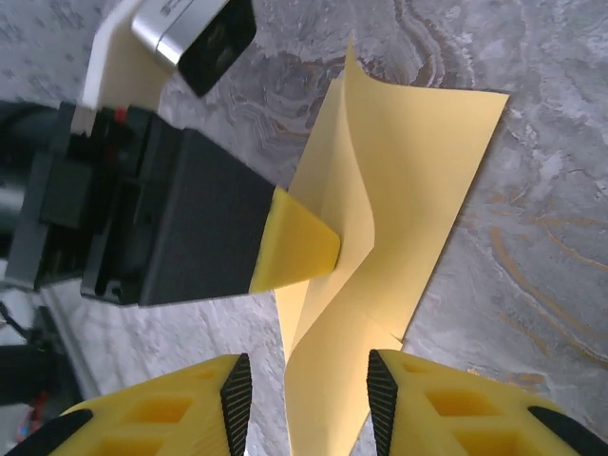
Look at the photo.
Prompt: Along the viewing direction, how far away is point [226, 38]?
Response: 151 mm, roughly.

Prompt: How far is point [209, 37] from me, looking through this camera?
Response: I'd say 140 mm.

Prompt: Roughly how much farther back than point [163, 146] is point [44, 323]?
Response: 318 mm.

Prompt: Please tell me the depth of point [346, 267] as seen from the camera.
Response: 141 mm.

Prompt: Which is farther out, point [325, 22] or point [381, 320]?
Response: Point [325, 22], I'd say.

